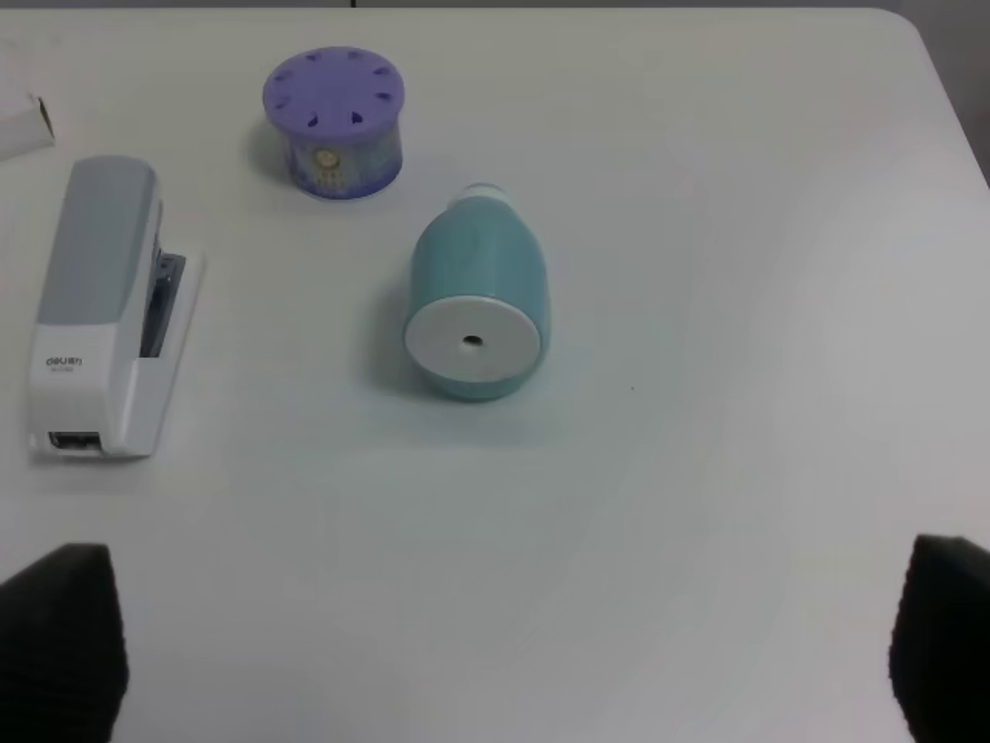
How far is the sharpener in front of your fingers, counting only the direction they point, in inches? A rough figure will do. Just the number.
11
